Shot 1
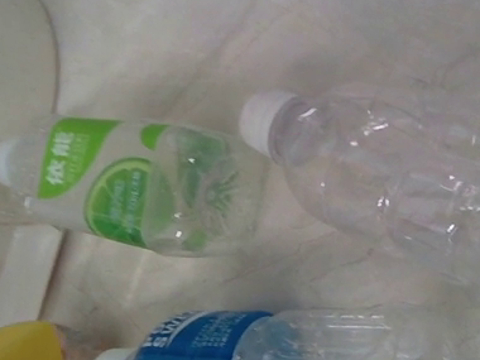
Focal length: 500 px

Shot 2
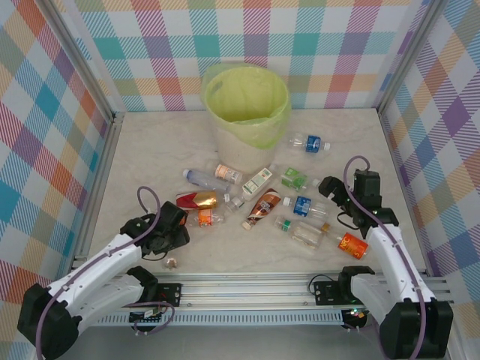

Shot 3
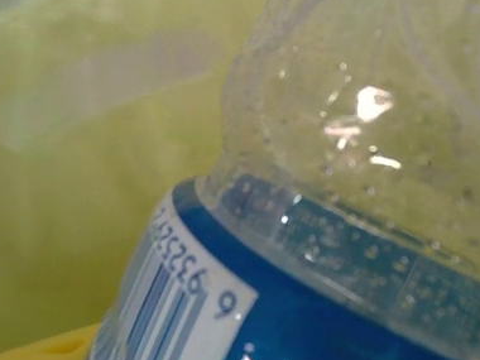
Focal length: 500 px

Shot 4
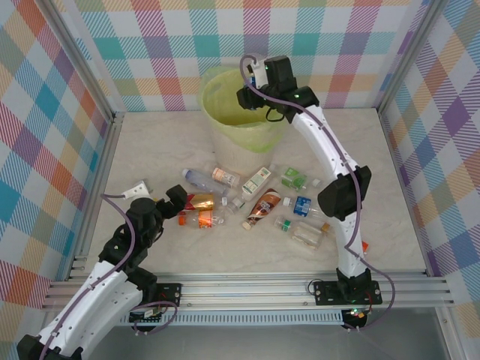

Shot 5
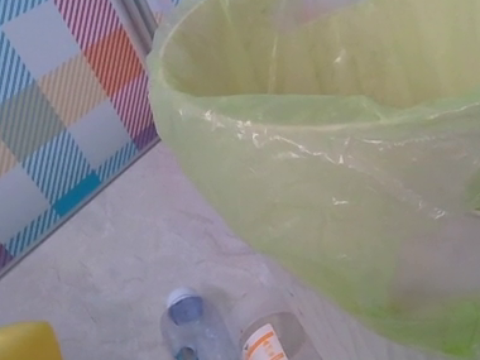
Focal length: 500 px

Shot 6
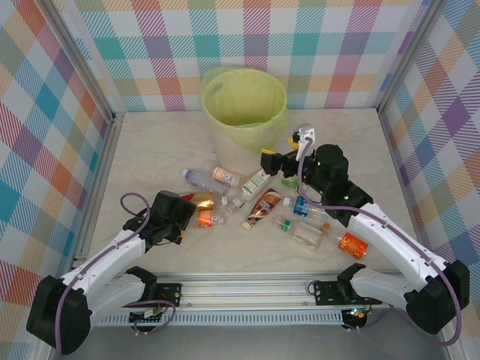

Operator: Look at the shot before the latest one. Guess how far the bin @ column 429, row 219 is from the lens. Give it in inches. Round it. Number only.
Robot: 7
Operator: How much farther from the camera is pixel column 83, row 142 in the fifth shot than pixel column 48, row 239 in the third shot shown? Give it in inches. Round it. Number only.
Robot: 24
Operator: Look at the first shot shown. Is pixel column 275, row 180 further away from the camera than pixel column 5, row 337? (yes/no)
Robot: Yes.
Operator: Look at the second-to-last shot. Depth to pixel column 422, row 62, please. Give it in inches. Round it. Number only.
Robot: 16
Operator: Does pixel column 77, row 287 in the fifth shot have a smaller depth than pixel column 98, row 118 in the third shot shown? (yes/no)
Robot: No.
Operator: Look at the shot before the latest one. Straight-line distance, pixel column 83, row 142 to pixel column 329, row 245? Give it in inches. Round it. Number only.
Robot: 28
